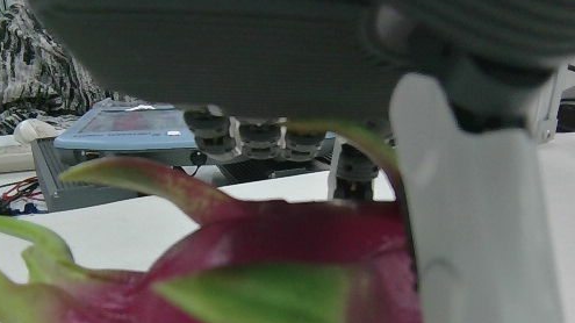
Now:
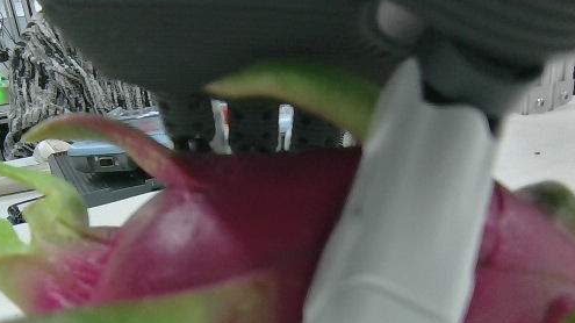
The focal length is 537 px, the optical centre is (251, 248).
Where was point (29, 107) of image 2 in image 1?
[12, 82]
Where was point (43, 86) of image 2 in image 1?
[28, 62]
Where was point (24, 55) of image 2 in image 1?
[11, 28]
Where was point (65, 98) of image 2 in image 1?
[50, 76]
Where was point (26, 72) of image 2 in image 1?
[11, 45]
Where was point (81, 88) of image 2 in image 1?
[68, 68]
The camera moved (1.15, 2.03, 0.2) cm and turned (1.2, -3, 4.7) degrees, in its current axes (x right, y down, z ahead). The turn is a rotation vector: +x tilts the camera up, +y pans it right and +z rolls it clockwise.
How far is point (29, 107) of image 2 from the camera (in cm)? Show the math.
Match in image 1: (12, 82)
Lens distortion: small
Without the rotation = (12, 82) rotated by (-1.2, 3, -4.7) degrees = (34, 116)
Shift in y = 116 - 107 = 9 px, too small to triangulate
Depth ≈ 122.4 cm
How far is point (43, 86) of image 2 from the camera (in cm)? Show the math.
Match in image 1: (28, 62)
Lens distortion: small
Without the rotation = (28, 62) rotated by (-1.2, 3, -4.7) degrees = (48, 95)
Shift in y = 95 - 86 = 9 px, too small to triangulate
Depth ≈ 122.1 cm
